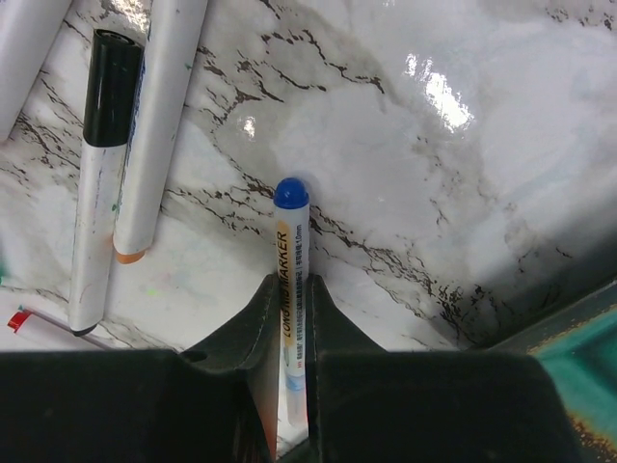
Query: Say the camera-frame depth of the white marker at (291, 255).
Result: 13.0 centimeters
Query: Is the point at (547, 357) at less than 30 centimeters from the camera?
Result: yes
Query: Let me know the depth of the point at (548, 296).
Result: 15.1 centimeters
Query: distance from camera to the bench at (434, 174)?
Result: 12.4 centimeters
